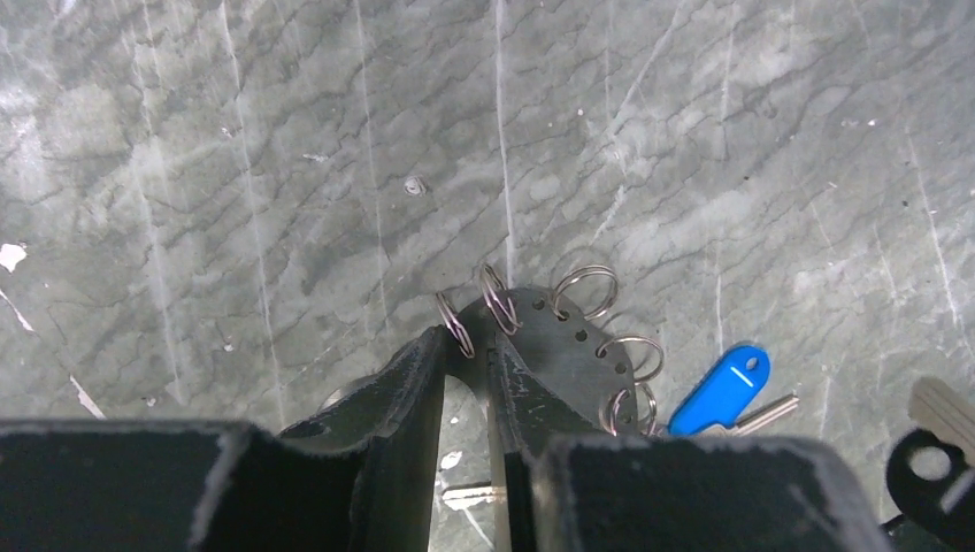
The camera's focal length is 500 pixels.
The blue tag near (718, 384) lies roughly 101 mm from the fingertips.
